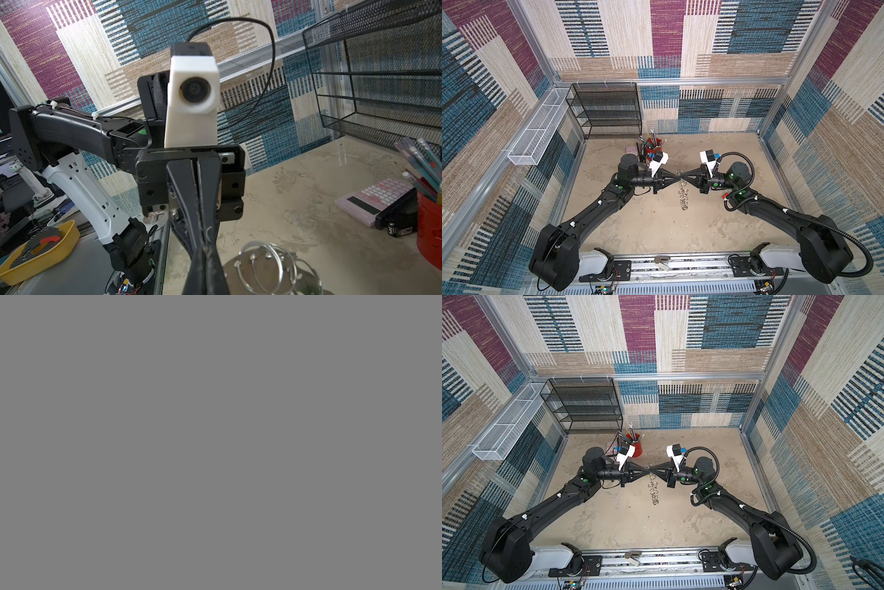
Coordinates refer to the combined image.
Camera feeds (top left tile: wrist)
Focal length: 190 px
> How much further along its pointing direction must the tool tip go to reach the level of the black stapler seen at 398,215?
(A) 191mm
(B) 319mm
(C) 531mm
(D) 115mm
A
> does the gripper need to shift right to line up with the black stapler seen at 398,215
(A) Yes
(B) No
A
